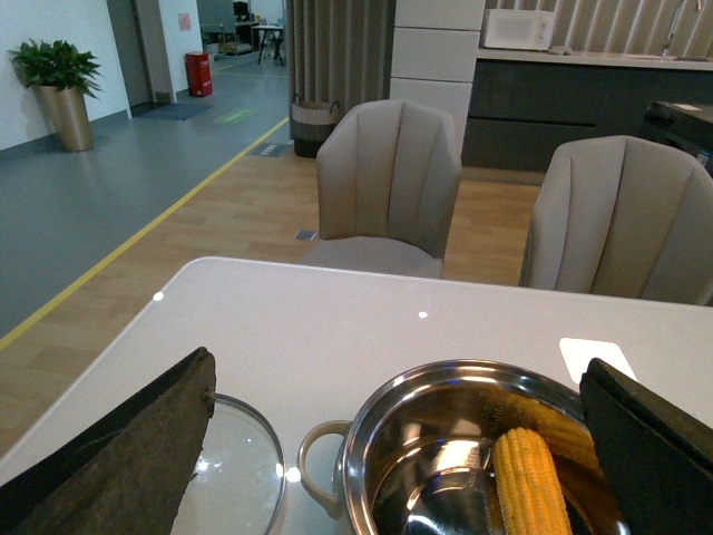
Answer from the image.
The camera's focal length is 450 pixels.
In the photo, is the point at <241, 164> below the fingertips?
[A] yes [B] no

[B] no

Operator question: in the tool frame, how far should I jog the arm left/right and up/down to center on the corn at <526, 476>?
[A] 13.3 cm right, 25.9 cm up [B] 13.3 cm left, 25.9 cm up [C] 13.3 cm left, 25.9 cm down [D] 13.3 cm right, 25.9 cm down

[D] 13.3 cm right, 25.9 cm down

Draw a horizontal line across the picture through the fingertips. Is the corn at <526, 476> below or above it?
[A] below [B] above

[A] below

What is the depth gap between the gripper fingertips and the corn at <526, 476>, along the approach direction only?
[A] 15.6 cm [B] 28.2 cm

[A] 15.6 cm

